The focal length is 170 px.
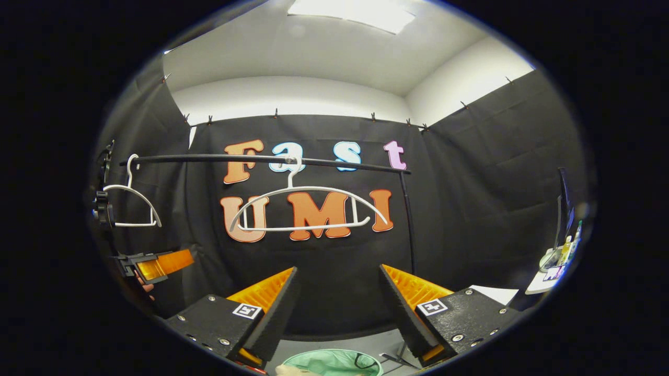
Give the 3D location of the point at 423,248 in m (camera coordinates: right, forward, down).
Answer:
(0.673, 1.094, 0.491)

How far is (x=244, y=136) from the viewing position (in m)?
1.033

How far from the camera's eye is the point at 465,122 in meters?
0.979

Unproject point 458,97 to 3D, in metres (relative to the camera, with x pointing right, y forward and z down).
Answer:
(1.677, 1.450, -1.462)

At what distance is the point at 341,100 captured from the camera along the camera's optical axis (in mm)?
2094

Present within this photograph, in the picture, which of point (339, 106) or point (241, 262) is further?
point (339, 106)

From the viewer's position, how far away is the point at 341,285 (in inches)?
33.99

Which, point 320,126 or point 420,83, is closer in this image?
point 320,126

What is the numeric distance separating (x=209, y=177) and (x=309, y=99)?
5.751ft

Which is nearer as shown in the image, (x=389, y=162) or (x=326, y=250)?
(x=326, y=250)

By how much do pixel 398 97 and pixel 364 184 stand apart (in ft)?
8.348

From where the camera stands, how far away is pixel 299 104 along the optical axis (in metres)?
1.879

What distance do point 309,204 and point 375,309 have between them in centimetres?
93.1

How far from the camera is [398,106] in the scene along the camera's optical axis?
2415mm

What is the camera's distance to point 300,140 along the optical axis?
1123mm

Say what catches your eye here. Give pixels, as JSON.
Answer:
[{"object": "green hamper", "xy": [334, 361]}, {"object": "white hanger", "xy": [308, 209]}]

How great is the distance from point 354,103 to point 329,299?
2.625 m

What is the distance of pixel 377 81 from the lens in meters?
2.233
